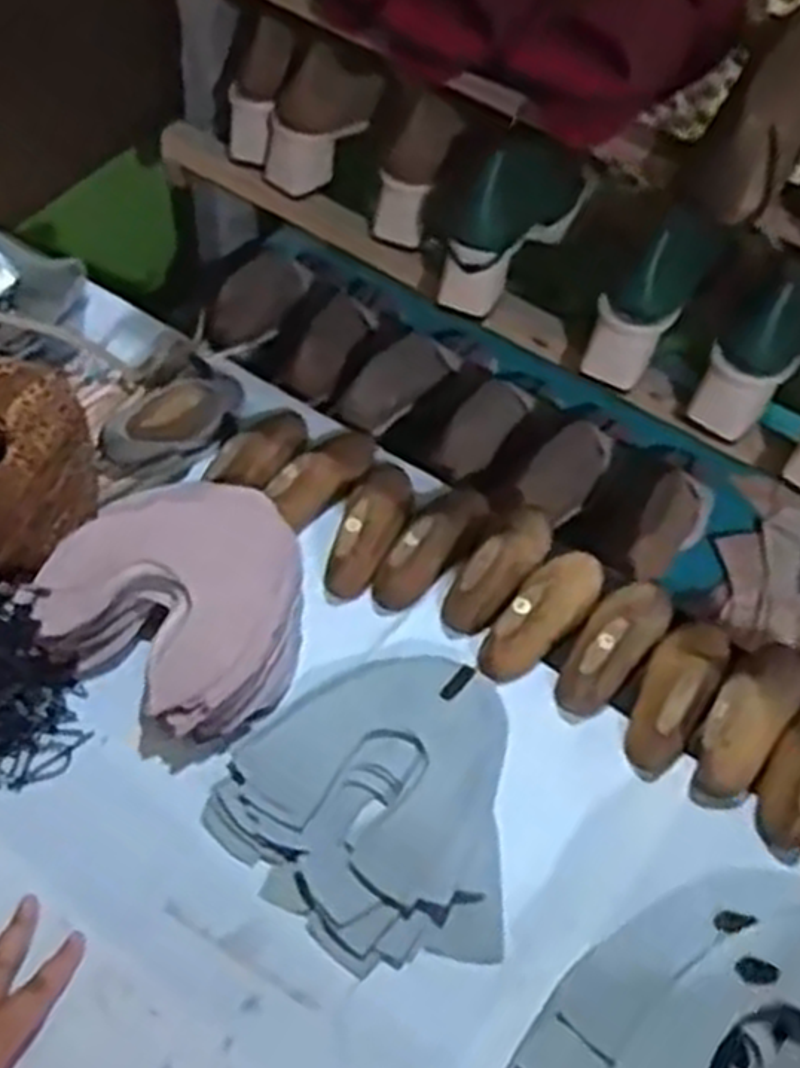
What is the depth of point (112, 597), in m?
0.827
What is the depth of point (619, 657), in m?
0.821
